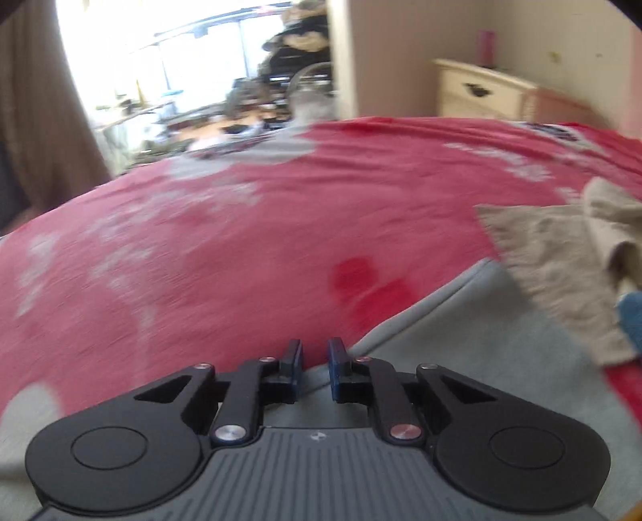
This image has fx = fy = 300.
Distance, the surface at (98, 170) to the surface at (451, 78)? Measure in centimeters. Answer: Somewhere around 156.3 centimeters.
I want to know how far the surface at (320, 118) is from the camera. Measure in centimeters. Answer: The surface at (320, 118) sits about 136.2 centimeters away.
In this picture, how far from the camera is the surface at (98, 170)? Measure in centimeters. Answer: It's roughly 103.0 centimeters from the lens.
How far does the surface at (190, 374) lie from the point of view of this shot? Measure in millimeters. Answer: 79 millimeters.
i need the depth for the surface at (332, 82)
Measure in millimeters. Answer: Looks like 1349 millimeters.
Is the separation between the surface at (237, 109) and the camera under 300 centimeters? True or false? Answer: True
